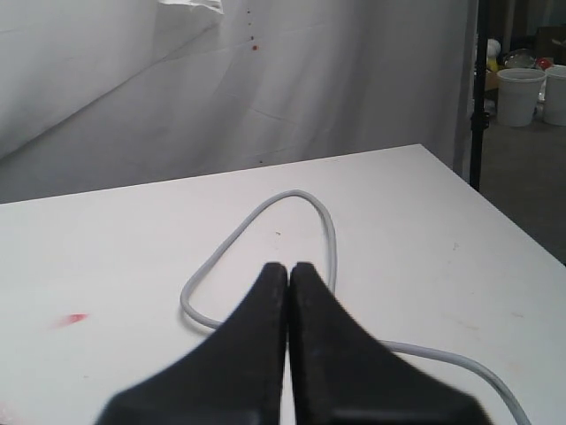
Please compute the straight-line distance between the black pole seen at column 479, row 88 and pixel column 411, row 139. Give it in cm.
17.9cm
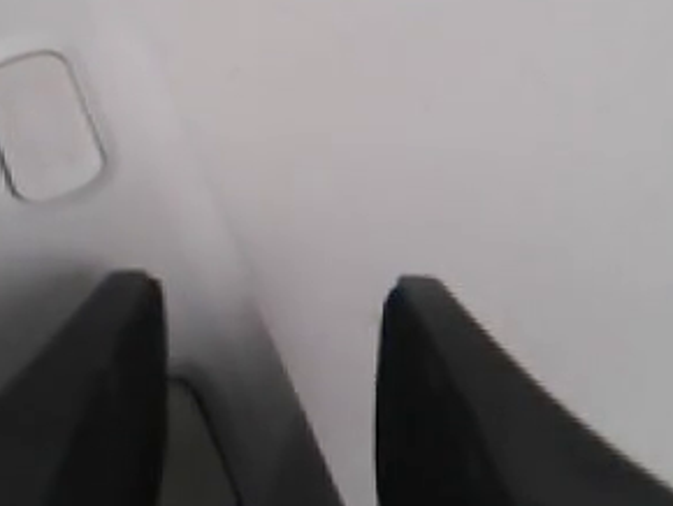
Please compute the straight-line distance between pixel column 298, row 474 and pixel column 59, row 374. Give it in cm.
3.9cm
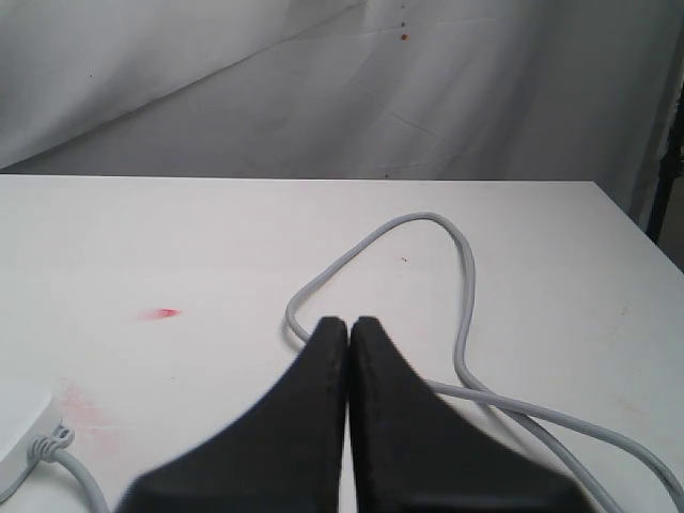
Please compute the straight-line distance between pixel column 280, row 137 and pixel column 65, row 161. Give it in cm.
38.6cm
